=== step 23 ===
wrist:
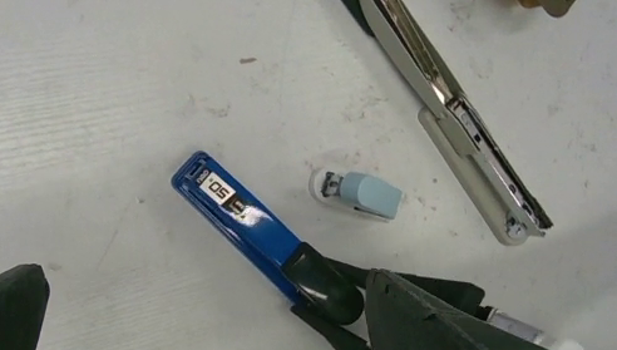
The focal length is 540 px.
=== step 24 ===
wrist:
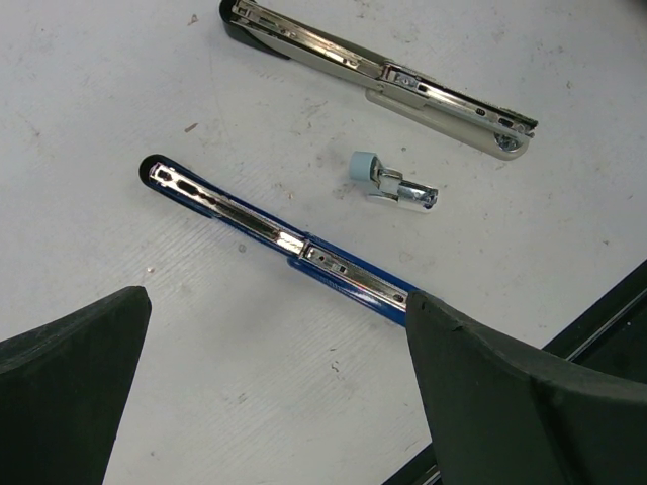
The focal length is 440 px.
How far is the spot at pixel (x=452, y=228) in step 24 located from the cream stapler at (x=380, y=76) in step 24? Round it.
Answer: 15 centimeters
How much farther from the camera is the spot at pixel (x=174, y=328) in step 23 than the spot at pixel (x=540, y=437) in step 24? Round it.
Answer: 30 centimeters
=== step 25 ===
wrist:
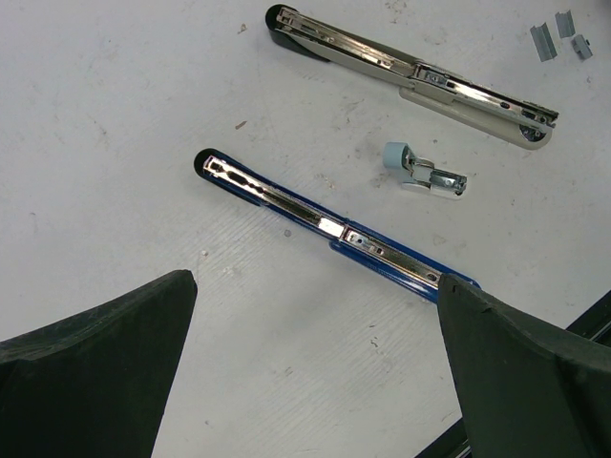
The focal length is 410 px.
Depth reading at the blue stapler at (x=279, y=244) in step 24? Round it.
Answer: 35 centimeters
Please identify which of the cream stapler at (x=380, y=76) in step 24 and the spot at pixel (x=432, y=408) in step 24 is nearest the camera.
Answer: the spot at pixel (x=432, y=408) in step 24
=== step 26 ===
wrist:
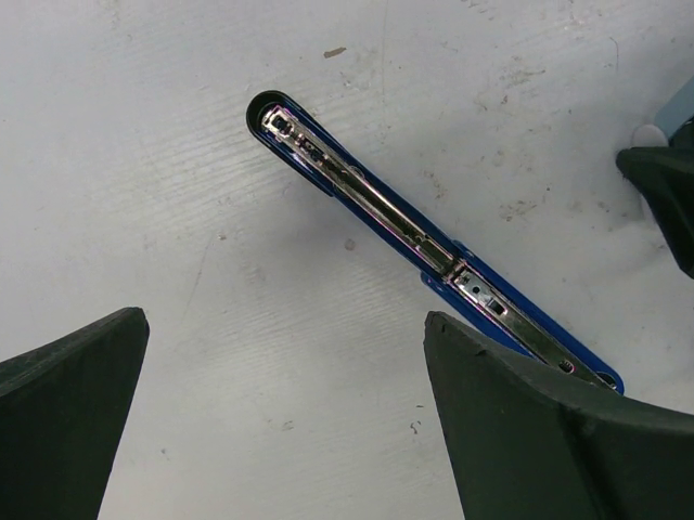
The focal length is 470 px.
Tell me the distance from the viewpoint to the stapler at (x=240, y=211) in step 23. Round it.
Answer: 35 centimeters
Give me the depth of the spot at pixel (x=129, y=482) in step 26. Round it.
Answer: 31 centimeters
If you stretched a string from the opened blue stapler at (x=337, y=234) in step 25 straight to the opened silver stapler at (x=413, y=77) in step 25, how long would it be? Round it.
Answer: 16 centimeters
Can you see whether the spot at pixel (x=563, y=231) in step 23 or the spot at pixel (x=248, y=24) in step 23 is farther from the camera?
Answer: the spot at pixel (x=563, y=231) in step 23
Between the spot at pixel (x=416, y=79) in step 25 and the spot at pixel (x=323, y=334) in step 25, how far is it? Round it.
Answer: 25 centimeters
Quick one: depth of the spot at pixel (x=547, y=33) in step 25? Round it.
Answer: 40 centimeters
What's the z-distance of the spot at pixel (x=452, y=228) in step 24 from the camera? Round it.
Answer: 40 centimeters
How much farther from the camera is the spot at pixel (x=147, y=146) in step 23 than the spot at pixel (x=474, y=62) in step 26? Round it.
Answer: 9 centimeters
